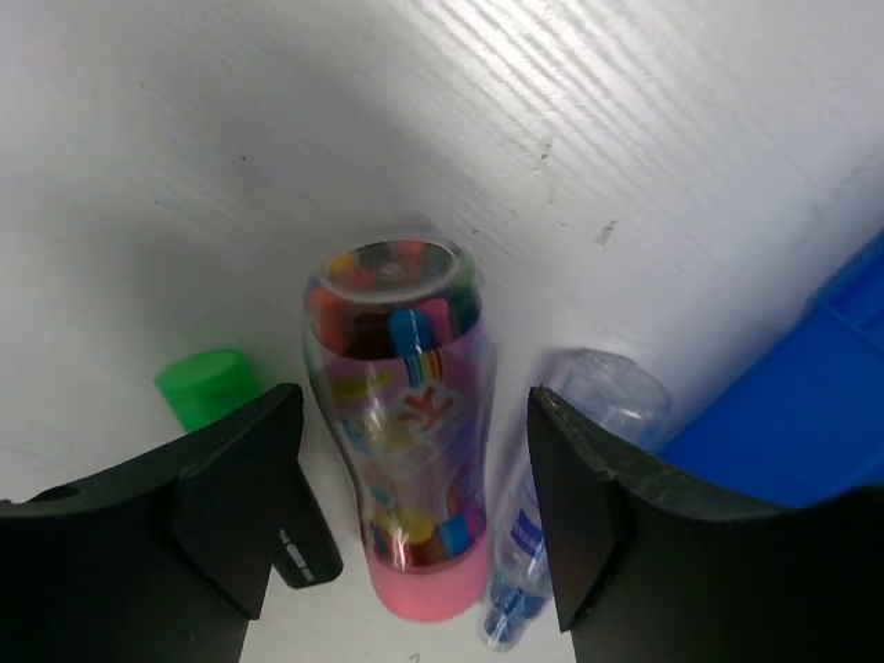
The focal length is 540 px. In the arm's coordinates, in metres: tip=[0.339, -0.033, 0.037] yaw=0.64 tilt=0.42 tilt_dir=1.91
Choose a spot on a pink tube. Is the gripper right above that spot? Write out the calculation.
Pink tube: at (402, 421)
Where the gripper would land: (412, 397)
Error right in the picture ≈ -0.004 m
Error up in the picture ≈ 0.004 m
Picture right, in the arm's axes = (cos(yaw), sin(yaw)) = (cos(0.64), sin(0.64)) = (0.802, 0.597)
Picture up, in the arm's axes = (-sin(yaw), cos(yaw)) = (-0.597, 0.802)
Move = error right × picture right + error up × picture up = -0.004 × (0.802, 0.597) + 0.004 × (-0.597, 0.802) = (-0.006, 0.001) m
New position = tip + move = (0.339, -0.033) + (-0.006, 0.001) = (0.333, -0.032) m
Distance to move = √((-0.006)² + 0.001²) = 0.006 m
Lined up (within 0.02 m)? 0.006 < 0.02, so yes
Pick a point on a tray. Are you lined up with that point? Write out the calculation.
Tray: at (801, 416)
Where the gripper would land: (412, 397)
Error right in the picture ≈ 0.117 m
Error up in the picture ≈ -0.012 m
Picture right, in the arm's axes = (cos(yaw), sin(yaw)) = (cos(0.64), sin(0.64)) = (0.802, 0.597)
Picture up, in the arm's axes = (-sin(yaw), cos(yaw)) = (-0.597, 0.802)
Move = error right × picture right + error up × picture up = 0.117 × (0.802, 0.597) + (-0.012) × (-0.597, 0.802) = (0.101, 0.060) m
New position = tip + move = (0.339, -0.033) + (0.101, 0.060) = (0.440, 0.027) m
Distance to move = √(0.101² + 0.060²) = 0.117 m
Lined up (within 0.02 m)? 0.117 ≥ 0.02, so no
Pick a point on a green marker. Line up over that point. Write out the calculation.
Green marker: at (209, 388)
Where the gripper would land: (412, 397)
Error right in the picture ≈ -0.058 m
Error up in the picture ≈ -0.002 m
Picture right, in the arm's axes = (cos(yaw), sin(yaw)) = (cos(0.64), sin(0.64)) = (0.802, 0.597)
Picture up, in the arm's axes = (-sin(yaw), cos(yaw)) = (-0.597, 0.802)
Move = error right × picture right + error up × picture up = -0.058 × (0.802, 0.597) + (-0.002) × (-0.597, 0.802) = (-0.045, -0.036) m
New position = tip + move = (0.339, -0.033) + (-0.045, -0.036) = (0.294, -0.069) m
Distance to move = √((-0.045)² + (-0.036)²) = 0.058 m
Lined up before the move (within 0.02 m)? 0.058 ≥ 0.02, so no
